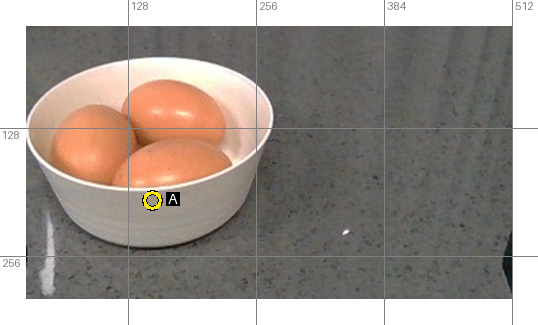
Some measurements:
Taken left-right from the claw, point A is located 3.0 centimeters to the left.
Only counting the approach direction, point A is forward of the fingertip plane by 11.1 centimeters.
